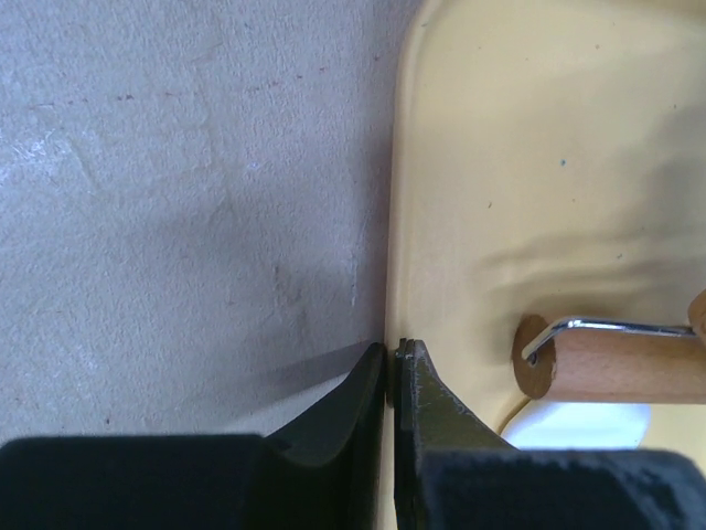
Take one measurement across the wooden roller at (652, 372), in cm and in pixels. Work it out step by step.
Actual span ≈ 2.3 cm
Endpoints: (648, 402), (657, 336)
Span in pixels = √((657 - 648)² + (402 - 336)²) = 67 px
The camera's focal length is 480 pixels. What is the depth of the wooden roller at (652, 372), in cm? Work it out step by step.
Depth = focal length × actual span / span in pixels = 480 × 2.3 / 67 = 16.5 cm
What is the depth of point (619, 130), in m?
0.163
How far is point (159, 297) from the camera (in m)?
0.120
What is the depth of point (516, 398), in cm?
18.3
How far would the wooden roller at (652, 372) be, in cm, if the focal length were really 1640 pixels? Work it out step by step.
Depth = focal length × actual span / span in pixels = 1640 × 2.3 / 67 = 56.3 cm
